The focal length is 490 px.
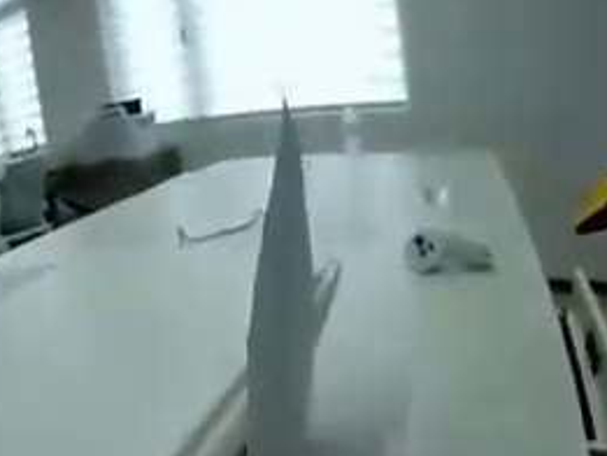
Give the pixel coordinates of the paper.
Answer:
[282, 326]

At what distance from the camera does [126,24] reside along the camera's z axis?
103.49 inches

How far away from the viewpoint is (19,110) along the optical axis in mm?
3029

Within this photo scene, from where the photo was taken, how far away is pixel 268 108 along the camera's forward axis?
256.4 centimetres

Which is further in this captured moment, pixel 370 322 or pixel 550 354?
pixel 370 322

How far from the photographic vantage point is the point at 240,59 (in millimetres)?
2525

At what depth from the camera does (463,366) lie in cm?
46.1

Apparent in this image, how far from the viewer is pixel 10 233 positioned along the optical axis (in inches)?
92.78

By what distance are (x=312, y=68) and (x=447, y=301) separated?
6.736 ft

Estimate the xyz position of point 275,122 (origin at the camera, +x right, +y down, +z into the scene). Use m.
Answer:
(-0.138, -0.565, 2.572)

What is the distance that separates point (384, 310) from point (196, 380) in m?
0.413

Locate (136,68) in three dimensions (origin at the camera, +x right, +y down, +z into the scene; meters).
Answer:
(-0.956, -0.974, 2.692)

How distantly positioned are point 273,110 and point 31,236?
4.773ft

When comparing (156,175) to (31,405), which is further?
(156,175)

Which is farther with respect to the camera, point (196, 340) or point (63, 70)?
point (63, 70)

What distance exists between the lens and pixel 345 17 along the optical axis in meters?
2.315

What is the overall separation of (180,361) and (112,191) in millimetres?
2369

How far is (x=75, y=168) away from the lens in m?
2.435
